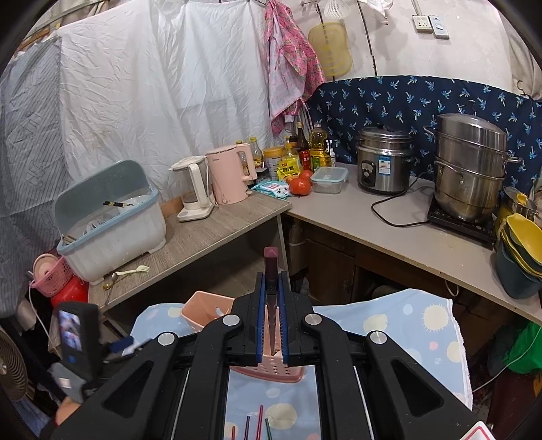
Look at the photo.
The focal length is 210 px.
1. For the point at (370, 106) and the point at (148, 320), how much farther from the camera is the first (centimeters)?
43 centimeters
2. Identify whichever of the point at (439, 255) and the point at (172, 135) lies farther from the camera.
the point at (172, 135)
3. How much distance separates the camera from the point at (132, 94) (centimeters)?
56 centimeters
